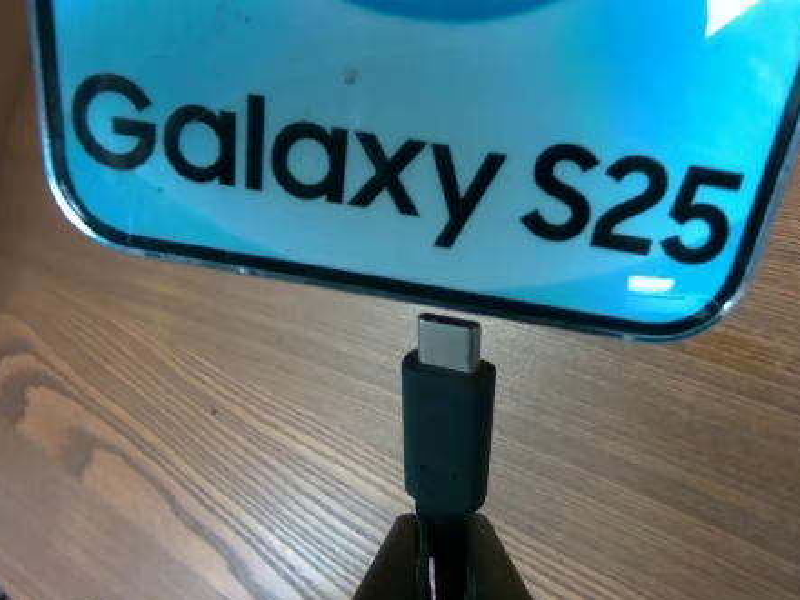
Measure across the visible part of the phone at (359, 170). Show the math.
Physical size ~ 7.0 cm
Edges: (48, 170), (790, 170)
Size in pixels = 790 - 48 = 742 px
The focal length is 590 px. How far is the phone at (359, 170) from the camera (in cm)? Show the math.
Distance from the camera = focal length * physical size / size in pixels = 590 * 7.0 / 742 = 5.6 cm
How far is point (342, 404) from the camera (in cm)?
39.9
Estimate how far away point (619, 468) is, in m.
0.307
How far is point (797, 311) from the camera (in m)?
0.278
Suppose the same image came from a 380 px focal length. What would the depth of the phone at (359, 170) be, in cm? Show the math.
Distance from the camera = focal length * physical size / size in pixels = 380 * 7.0 / 742 = 3.6 cm
